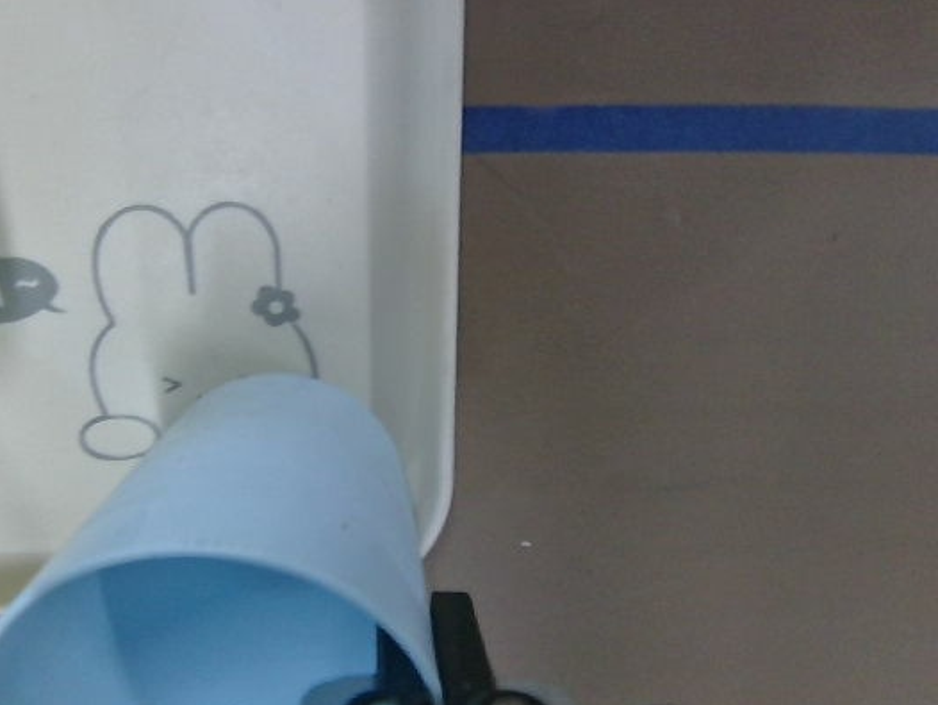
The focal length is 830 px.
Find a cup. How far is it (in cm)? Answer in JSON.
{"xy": [234, 580], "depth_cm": 18.7}
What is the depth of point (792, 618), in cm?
22.8
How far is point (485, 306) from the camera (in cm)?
19.4
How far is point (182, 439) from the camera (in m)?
0.163
